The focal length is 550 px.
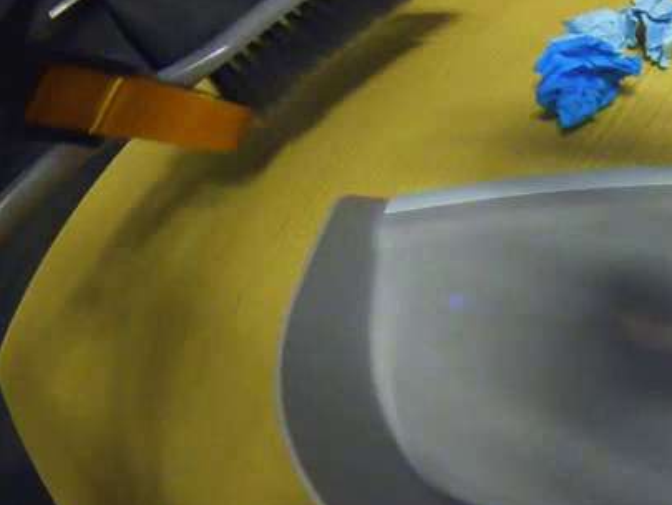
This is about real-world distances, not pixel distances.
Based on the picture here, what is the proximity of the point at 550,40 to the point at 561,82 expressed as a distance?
2.86 inches

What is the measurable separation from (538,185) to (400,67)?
0.174 meters

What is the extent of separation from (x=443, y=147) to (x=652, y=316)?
13.8 centimetres

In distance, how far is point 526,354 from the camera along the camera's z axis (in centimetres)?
15.8

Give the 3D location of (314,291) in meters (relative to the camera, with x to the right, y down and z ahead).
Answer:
(-0.008, 0.015, 0.187)

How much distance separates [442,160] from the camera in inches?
9.39

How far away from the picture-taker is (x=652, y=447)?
12.0 centimetres

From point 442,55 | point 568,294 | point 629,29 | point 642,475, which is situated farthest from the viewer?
point 442,55

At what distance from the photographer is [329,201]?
26.4 centimetres

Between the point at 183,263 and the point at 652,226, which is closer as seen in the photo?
the point at 652,226

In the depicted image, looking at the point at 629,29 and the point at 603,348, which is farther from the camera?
the point at 629,29

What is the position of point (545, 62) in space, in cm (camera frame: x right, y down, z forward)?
(8.2, -10.1, 21.7)

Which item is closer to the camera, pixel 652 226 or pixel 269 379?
pixel 652 226

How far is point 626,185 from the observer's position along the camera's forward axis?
156mm

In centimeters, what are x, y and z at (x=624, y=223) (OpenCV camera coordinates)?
(9.4, -1.4, 15.8)

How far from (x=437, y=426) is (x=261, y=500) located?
0.284 feet

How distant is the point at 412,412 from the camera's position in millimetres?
170

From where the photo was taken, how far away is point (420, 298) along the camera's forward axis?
0.191 metres

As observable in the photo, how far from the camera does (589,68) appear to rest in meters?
0.199

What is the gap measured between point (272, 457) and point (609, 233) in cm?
15.9

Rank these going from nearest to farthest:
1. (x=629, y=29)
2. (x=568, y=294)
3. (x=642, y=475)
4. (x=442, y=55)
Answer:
(x=642, y=475) < (x=568, y=294) < (x=629, y=29) < (x=442, y=55)

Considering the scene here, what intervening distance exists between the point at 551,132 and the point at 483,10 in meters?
0.162

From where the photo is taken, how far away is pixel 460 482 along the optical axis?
148 mm
